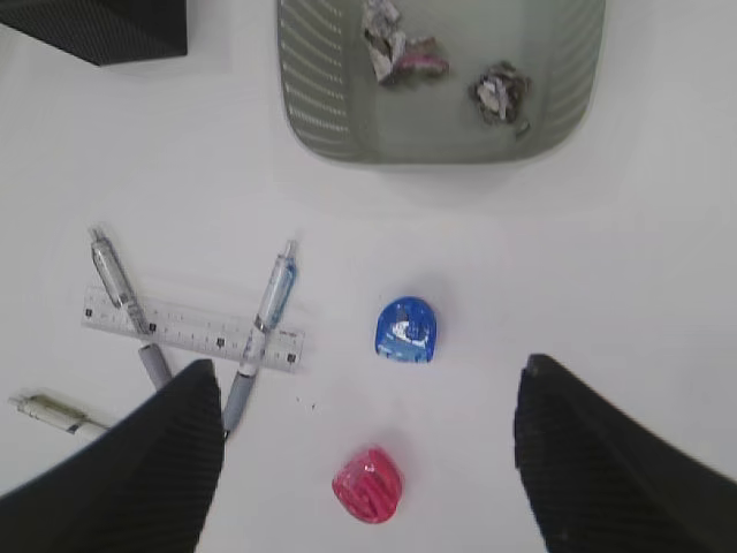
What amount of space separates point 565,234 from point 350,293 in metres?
0.14

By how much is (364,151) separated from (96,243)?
20.0 centimetres

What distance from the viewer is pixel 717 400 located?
326 millimetres

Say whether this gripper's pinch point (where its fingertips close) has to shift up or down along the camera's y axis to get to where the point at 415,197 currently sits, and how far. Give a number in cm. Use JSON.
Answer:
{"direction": "up", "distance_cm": 6.2}

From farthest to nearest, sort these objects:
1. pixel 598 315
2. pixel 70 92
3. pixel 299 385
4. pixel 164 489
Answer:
1. pixel 70 92
2. pixel 299 385
3. pixel 598 315
4. pixel 164 489

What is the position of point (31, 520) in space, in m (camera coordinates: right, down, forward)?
(-0.039, 0.031, 0.066)

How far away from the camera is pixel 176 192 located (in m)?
0.40

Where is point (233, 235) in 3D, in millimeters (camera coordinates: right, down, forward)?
(-94, -13, 386)

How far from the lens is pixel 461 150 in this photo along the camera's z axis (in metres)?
0.35

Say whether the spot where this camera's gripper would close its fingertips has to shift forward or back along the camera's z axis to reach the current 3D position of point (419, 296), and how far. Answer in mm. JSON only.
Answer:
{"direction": "forward", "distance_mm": 240}

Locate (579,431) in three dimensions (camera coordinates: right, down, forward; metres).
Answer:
(0.033, 0.028, 0.088)

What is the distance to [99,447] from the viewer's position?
0.275 ft

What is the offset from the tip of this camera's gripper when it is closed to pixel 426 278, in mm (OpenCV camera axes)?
(37, -10, 239)

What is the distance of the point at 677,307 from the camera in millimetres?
329

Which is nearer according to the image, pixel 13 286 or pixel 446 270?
pixel 446 270

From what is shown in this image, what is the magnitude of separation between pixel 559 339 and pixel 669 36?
0.19m

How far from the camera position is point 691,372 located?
32.8 cm

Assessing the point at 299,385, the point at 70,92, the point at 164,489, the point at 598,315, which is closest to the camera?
the point at 164,489

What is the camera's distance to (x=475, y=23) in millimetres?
350

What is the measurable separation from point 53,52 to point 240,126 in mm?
156

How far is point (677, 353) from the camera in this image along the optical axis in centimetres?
33.0

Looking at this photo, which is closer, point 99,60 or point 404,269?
point 404,269

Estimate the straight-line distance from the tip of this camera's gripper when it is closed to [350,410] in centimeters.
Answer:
26.2

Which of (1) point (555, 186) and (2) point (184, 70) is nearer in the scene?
(1) point (555, 186)

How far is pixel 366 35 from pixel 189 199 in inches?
6.46

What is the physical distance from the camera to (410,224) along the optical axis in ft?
1.19

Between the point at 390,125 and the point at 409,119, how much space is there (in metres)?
0.01
